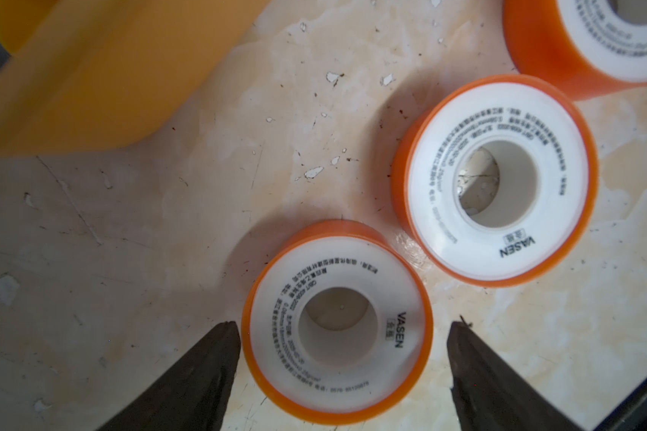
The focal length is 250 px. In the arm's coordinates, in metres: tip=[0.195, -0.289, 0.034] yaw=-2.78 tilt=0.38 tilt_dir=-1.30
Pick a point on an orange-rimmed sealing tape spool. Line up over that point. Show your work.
Orange-rimmed sealing tape spool: at (338, 322)
Spot straight below the gripper: (335, 307)
Error right in the picture ≈ 0.002 m
Error up in the picture ≈ -0.007 m
Picture right, in the arm's axes = (cos(yaw), sin(yaw)) = (cos(-2.78), sin(-2.78)) = (-0.935, -0.354)
Picture up, in the arm's axes = (-sin(yaw), cos(yaw)) = (0.354, -0.935)
Move = error right × picture right + error up × picture up = 0.002 × (-0.935, -0.354) + (-0.007) × (0.354, -0.935) = (-0.004, 0.006) m
Target = tip + move = (0.195, -0.289) + (-0.004, 0.006) = (0.191, -0.283) m
Distance to move = √((-0.004)² + 0.006²) = 0.007 m
Lined up before the move (within 0.02 m)? 0.007 < 0.02, so yes
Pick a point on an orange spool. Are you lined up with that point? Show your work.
Orange spool: at (600, 35)
Spot straight below the gripper: (335, 307)
Error right in the picture ≈ 0.091 m
Error up in the picture ≈ 0.101 m
Picture right, in the arm's axes = (cos(yaw), sin(yaw)) = (cos(-2.78), sin(-2.78)) = (-0.935, -0.354)
Picture up, in the arm's axes = (-sin(yaw), cos(yaw)) = (0.354, -0.935)
Move = error right × picture right + error up × picture up = 0.091 × (-0.935, -0.354) + 0.101 × (0.354, -0.935) = (-0.049, -0.127) m
Target = tip + move = (0.195, -0.289) + (-0.049, -0.127) = (0.146, -0.416) m
Distance to move = √((-0.049)² + (-0.127)²) = 0.136 m
Lined up (within 0.02 m)? 0.136 ≥ 0.02, so no
